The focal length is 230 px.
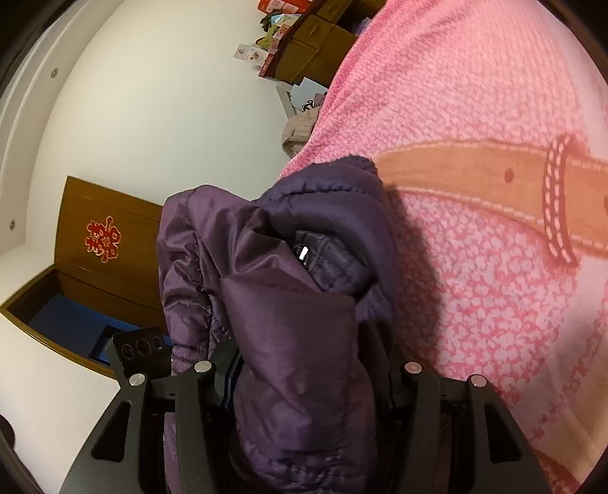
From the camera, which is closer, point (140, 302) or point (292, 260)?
point (292, 260)

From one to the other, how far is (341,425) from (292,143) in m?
1.47

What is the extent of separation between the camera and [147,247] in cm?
141.4

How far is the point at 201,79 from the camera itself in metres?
1.06

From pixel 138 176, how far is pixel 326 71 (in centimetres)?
134.3

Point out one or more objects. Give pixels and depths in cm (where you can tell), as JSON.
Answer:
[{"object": "pink bedspread", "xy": [475, 95], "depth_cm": 7.7}, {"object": "wooden cabinet", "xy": [103, 243]}]

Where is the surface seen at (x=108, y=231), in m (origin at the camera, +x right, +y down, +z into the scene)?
(-1.457, -0.217, 1.260)

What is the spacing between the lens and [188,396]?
60 millimetres

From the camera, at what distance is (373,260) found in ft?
0.31

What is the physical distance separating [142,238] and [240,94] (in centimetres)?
118.2

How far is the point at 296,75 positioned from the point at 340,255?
4.818 ft

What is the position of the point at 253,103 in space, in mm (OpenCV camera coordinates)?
(-344, -1002, 1235)

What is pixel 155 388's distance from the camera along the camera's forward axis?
2.57 inches

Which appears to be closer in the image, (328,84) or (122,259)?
(328,84)

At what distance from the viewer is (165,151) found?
1.20m

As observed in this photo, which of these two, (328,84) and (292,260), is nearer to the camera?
(292,260)

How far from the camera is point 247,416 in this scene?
65 mm

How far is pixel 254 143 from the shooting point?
1351mm
